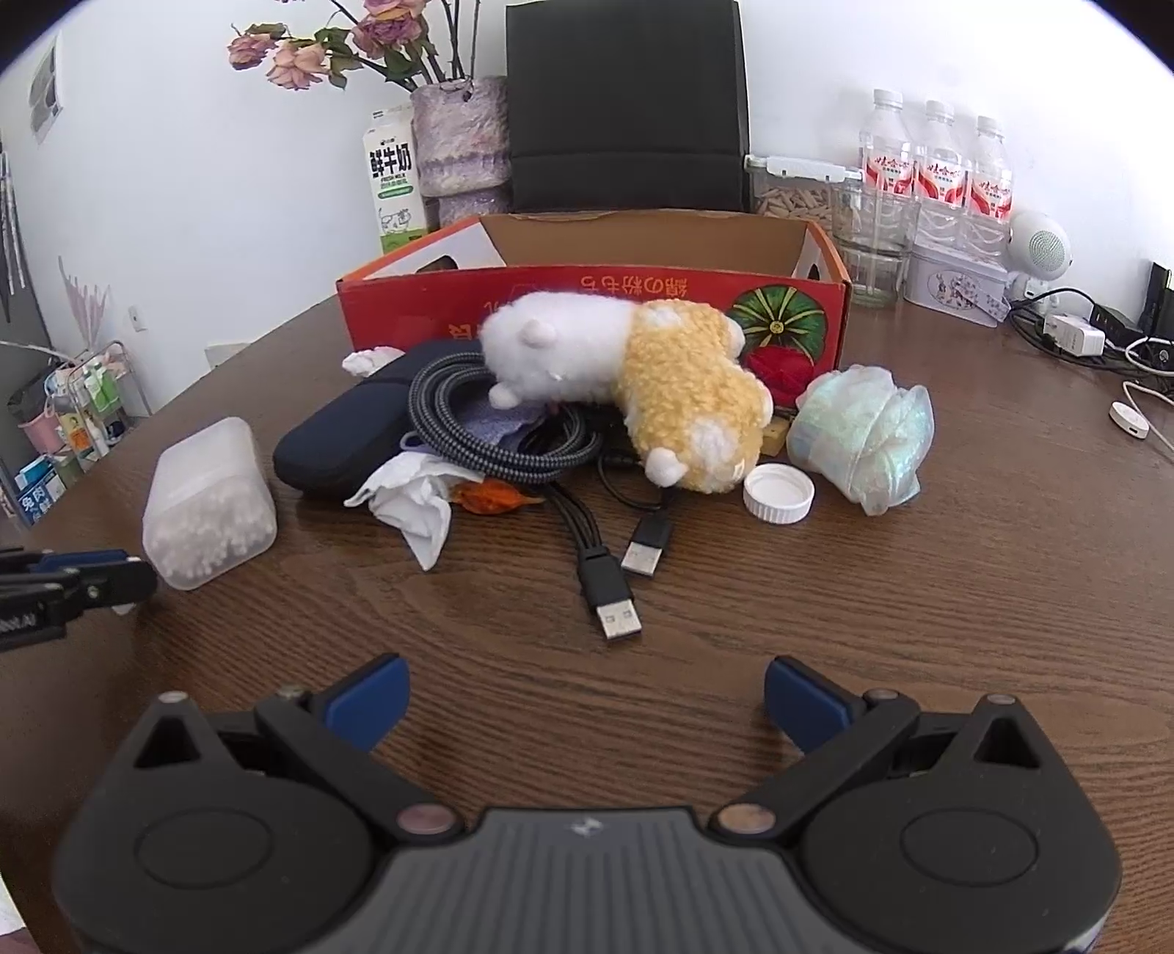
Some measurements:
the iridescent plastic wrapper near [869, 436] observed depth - 19.1 centimetres
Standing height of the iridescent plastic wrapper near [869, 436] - 5.5 centimetres
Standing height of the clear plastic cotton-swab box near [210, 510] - 4.6 centimetres
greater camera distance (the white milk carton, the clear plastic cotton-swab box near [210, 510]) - the white milk carton
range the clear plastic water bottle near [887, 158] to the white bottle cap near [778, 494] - 47.6 centimetres
